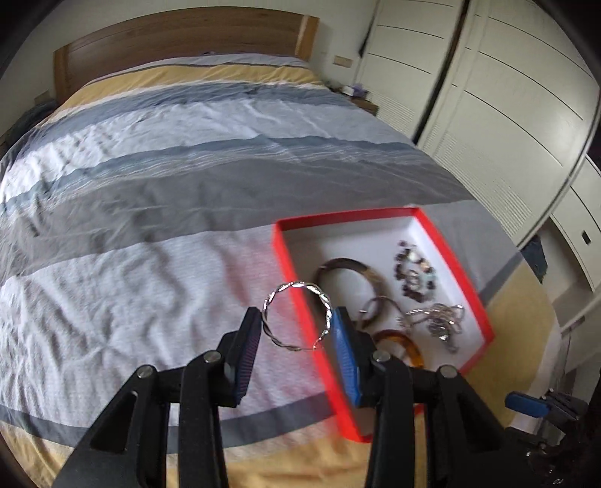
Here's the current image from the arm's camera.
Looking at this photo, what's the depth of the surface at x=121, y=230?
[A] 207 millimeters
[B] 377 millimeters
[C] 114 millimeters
[A]
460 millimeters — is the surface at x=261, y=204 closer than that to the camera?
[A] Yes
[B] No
[A]
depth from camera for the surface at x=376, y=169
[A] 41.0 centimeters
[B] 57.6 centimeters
[A]
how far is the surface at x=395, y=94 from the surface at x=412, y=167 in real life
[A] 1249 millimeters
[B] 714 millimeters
[A]
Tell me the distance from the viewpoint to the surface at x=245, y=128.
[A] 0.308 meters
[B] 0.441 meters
[B]
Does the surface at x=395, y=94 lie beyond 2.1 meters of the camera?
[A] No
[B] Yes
[A]
